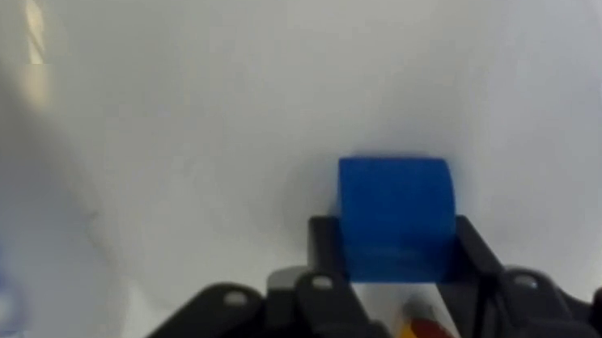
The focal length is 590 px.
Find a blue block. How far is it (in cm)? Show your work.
Pixel: (394, 189)
Opposite edges: (396, 158), (396, 281)
Apparent size = 281 - 158 = 123 px
Physical size ≈ 3.3 cm
Distance = focal length × physical size / apparent size = 590 × 3.3 / 123 = 15.8 cm
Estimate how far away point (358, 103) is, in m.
0.162
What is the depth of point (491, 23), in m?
0.154
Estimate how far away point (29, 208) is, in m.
0.177
